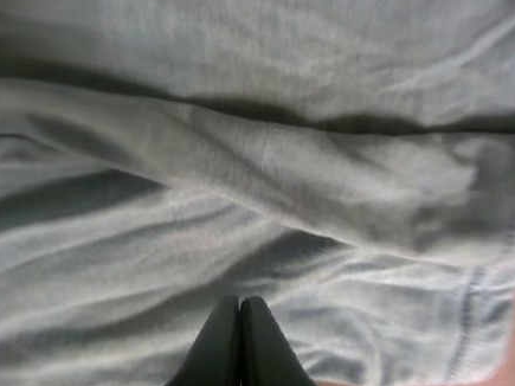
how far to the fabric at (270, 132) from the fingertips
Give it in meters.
Straight-line range from the fingertips to the fabric at (270, 132): 0.054 meters.
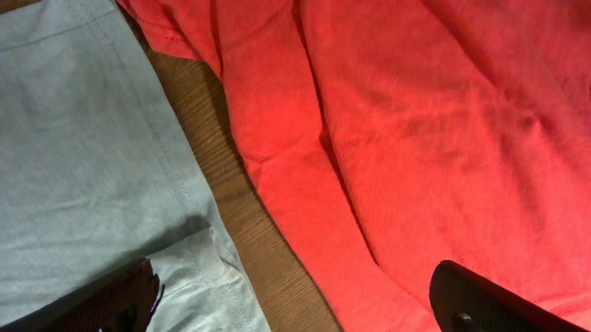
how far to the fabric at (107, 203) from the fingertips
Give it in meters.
Straight-line range from the fingertips to the fabric at (107, 203): 0.148 meters.
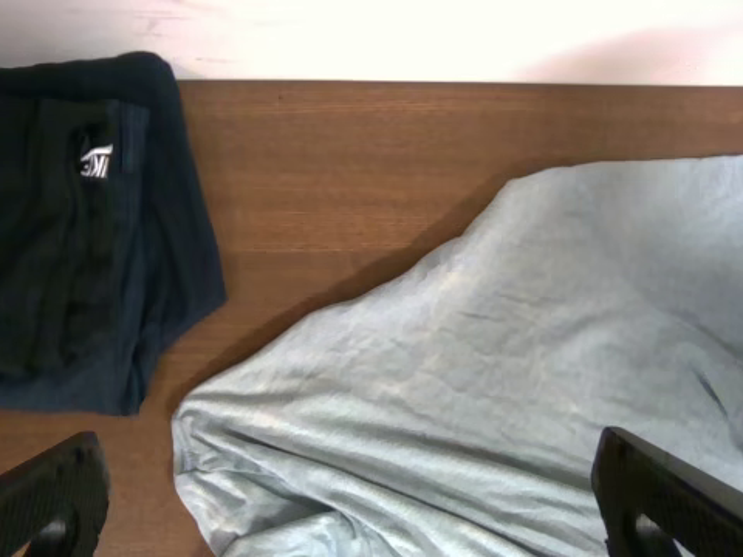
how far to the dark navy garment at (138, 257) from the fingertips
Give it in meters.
Straight-line range from the fingertips to the dark navy garment at (138, 257): 0.306 meters.
